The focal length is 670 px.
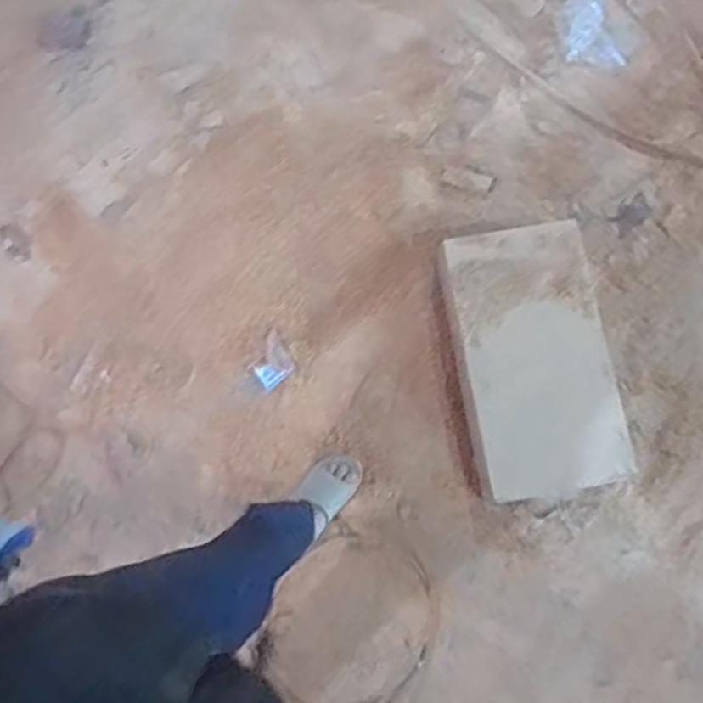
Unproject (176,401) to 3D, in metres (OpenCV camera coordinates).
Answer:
(-0.372, 0.105, 1.422)

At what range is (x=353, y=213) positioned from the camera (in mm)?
1511

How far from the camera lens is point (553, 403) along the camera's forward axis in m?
1.312

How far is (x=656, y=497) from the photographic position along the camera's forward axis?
1.390m

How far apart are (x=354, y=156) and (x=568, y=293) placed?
58.4 centimetres

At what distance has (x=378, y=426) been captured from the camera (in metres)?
1.409

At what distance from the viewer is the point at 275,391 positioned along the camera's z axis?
1.422 m

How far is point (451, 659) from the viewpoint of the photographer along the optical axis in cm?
132.5

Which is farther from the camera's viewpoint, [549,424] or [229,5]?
[229,5]

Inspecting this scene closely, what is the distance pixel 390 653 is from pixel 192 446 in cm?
57.9

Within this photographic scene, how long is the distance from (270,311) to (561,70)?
92.5 centimetres

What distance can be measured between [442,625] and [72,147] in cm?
133.8

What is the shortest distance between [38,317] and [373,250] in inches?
29.48

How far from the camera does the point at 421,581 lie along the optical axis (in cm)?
135.9

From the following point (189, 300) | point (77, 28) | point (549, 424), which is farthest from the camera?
point (77, 28)

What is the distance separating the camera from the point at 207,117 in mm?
1567

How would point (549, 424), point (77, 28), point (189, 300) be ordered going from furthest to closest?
point (77, 28) > point (189, 300) > point (549, 424)

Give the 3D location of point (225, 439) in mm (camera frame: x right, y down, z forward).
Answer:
(-264, 184, 1404)

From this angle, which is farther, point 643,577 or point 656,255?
point 656,255

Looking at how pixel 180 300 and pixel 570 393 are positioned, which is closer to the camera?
pixel 570 393

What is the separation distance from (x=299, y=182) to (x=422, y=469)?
2.288 ft

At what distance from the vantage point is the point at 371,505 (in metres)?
1.377

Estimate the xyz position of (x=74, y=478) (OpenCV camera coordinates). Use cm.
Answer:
(-57.9, 26.5, 139.9)
